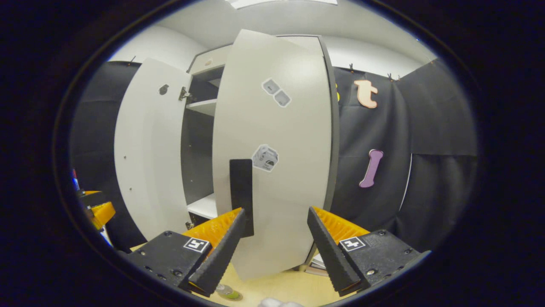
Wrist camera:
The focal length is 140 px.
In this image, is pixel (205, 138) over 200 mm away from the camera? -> yes
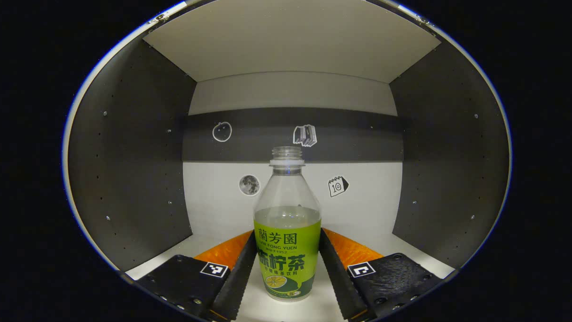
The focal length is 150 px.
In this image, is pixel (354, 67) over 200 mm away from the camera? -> yes
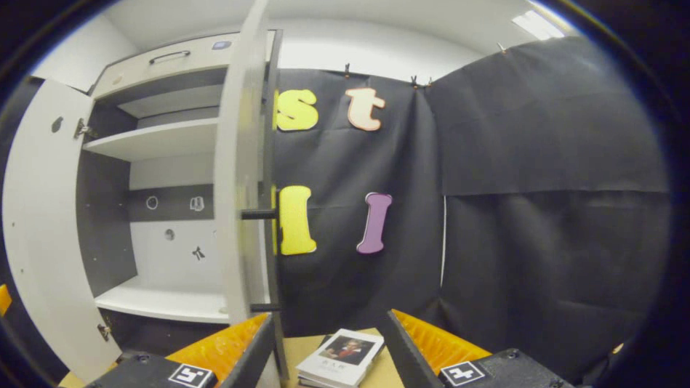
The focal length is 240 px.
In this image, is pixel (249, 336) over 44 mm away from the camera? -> yes
